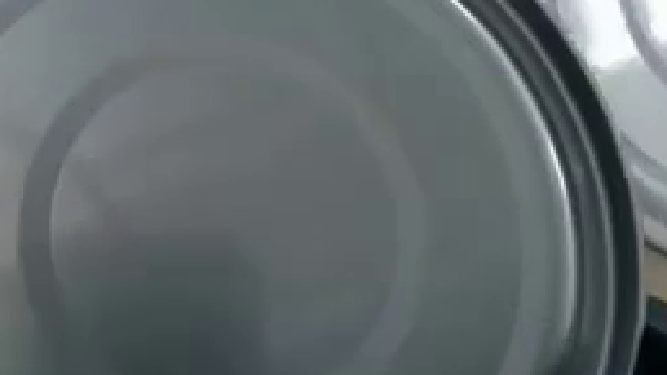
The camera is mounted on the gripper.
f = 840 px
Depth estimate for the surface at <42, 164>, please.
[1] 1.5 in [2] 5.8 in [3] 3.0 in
[3] 3.0 in
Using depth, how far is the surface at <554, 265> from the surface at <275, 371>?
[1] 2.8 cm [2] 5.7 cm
[1] 2.8 cm
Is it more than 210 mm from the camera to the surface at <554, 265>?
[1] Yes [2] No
[2] No
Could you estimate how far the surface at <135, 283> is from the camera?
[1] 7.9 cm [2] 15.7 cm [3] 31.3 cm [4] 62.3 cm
[1] 7.9 cm
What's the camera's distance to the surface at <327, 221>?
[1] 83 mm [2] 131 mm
[1] 83 mm
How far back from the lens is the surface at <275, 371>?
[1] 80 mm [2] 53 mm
[1] 80 mm
